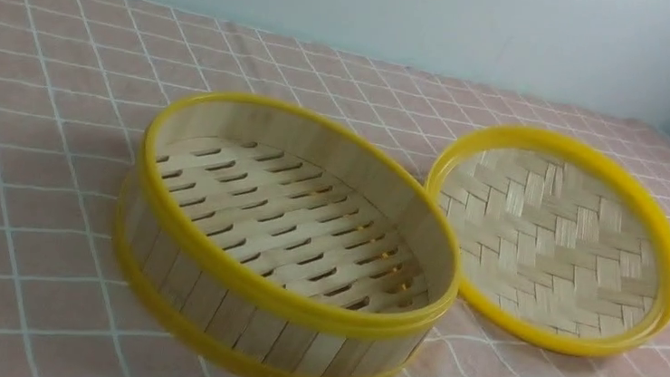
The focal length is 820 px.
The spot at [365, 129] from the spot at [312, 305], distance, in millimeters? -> 402 millimeters
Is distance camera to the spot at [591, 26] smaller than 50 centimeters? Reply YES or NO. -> NO
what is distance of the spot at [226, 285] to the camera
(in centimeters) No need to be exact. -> 43 centimeters
